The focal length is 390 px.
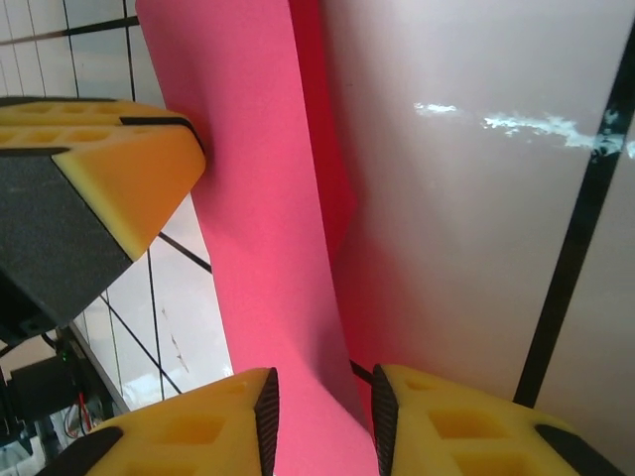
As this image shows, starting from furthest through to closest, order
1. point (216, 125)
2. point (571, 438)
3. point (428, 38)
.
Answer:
point (216, 125) > point (428, 38) > point (571, 438)

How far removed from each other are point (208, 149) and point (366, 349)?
0.276ft

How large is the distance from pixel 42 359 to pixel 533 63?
60.1 centimetres

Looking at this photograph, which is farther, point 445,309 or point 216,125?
point 216,125

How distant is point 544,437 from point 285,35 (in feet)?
0.32

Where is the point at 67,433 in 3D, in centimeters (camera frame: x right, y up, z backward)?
(-30.0, -23.1, -46.7)

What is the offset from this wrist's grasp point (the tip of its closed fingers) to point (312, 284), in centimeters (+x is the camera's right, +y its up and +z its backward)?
(-0.4, 2.2, -2.1)

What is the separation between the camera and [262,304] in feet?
0.45

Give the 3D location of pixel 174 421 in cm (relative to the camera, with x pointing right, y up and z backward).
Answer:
(-2.5, -3.2, -6.8)

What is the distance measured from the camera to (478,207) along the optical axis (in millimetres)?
79

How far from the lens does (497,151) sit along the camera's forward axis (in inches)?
2.92

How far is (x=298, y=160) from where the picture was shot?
10.3 cm

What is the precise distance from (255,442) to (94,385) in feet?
1.42

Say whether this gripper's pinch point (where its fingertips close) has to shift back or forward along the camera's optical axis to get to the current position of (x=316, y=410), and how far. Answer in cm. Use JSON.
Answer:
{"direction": "forward", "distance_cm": 3.8}

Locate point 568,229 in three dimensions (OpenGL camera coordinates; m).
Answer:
(0.044, 0.002, -0.068)

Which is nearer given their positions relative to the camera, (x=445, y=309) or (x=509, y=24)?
(x=509, y=24)

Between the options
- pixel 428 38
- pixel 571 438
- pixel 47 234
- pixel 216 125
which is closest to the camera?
pixel 571 438

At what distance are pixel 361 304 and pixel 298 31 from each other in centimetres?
7.2

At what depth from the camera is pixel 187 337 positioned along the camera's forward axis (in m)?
0.21

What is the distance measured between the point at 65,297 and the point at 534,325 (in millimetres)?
123

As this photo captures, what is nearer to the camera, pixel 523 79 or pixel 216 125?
pixel 523 79

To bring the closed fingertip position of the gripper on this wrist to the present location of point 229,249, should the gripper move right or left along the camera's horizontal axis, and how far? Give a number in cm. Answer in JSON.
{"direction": "left", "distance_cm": 3.4}

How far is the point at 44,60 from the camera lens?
308mm

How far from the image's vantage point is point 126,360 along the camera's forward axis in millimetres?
319

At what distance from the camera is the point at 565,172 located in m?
0.07

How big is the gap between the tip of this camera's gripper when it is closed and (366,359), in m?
0.02

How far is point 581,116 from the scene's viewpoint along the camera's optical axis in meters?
0.06
